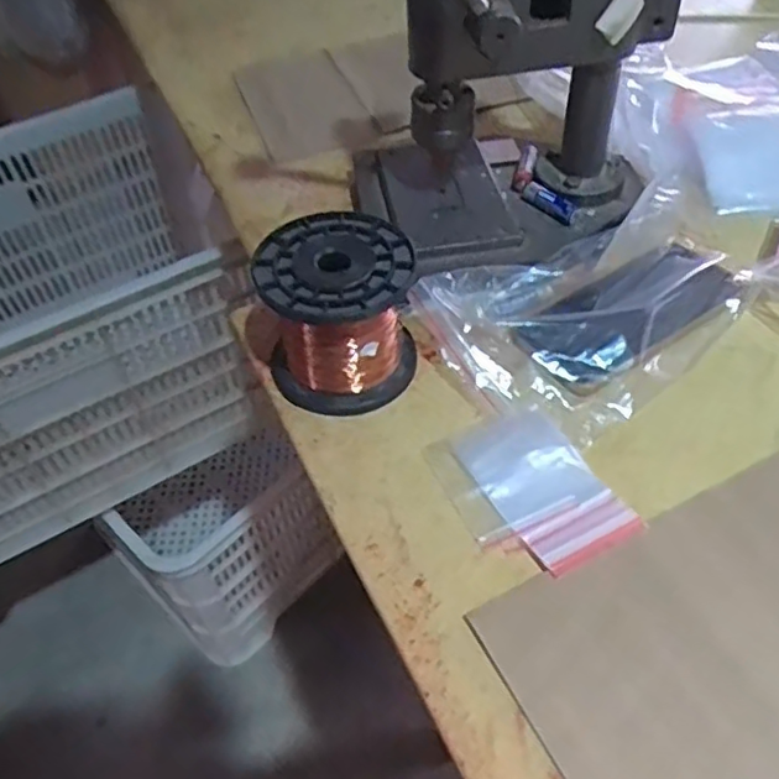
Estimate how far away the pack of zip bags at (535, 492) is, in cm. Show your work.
Edges: (466, 429), (587, 559)
Real size ~ 10.1 cm
Apparent size = sqrt((587 - 466)**2 + (559 - 429)**2) = 178 px
Focal length ~ 730 px
Depth = focal length * real size / apparent size = 730 * 10.1 / 178 = 41.4 cm
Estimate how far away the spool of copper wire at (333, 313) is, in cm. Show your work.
Edges: (333, 211), (333, 416)
Real size ~ 13.2 cm
Apparent size = 416 - 211 = 205 px
Depth = focal length * real size / apparent size = 730 * 13.2 / 205 = 47.0 cm
